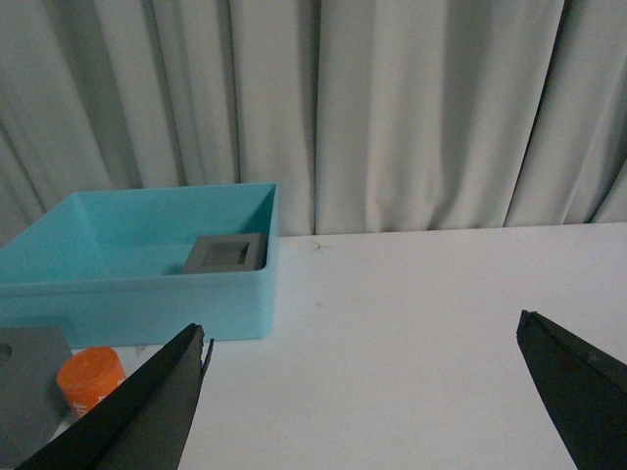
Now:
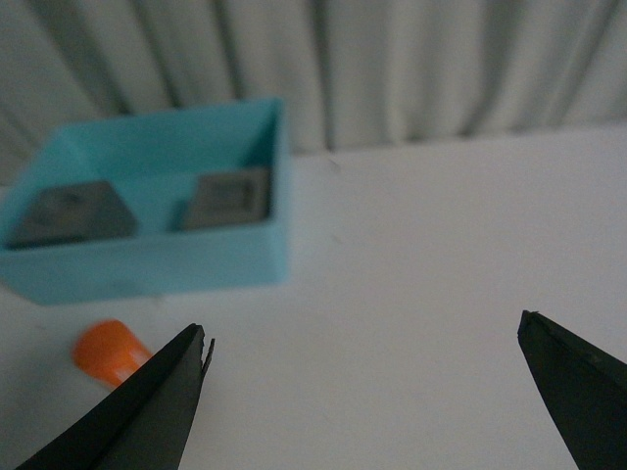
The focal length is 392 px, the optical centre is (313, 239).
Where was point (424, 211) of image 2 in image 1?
[398, 285]
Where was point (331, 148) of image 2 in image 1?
[316, 233]
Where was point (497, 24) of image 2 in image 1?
[453, 140]
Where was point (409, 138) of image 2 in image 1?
[384, 228]
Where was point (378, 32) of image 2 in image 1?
[360, 136]
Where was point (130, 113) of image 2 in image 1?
[140, 186]
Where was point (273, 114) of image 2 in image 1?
[268, 195]
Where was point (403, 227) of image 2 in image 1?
[379, 297]
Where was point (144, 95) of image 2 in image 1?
[157, 171]
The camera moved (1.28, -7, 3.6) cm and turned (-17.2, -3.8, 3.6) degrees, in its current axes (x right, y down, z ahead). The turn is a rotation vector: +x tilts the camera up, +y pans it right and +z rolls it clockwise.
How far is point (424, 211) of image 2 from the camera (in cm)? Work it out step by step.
Match in image 1: (398, 285)
Lens distortion: small
With the camera's turn undone = (398, 285) rotated by (17.2, 3.8, -3.6) degrees = (426, 160)
Parallax in y = 160 - 211 = -51 px
Pixels from centre = 160 - 239 = -79 px
Depth = (focal length * move down - pixels from centre * move ahead) / parallax = (392 * (-7) - (-79) * 3.6) / (-51) = (-2744 - (-284.4)) / (-51) = -2459.6 / (-51) = 48.2 cm
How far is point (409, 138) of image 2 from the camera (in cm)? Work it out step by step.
Match in image 1: (384, 228)
Lens distortion: small
With the camera's turn undone = (384, 228) rotated by (17.2, 3.8, -3.6) degrees = (412, 99)
Parallax in y = 99 - 138 = -39 px
Pixels from centre = 99 - 239 = -140 px
Depth = (focal length * move down - pixels from centre * move ahead) / parallax = (392 * (-7) - (-140) * 3.6) / (-39) = (-2744 - (-504)) / (-39) = -2240 / (-39) = 57.4 cm
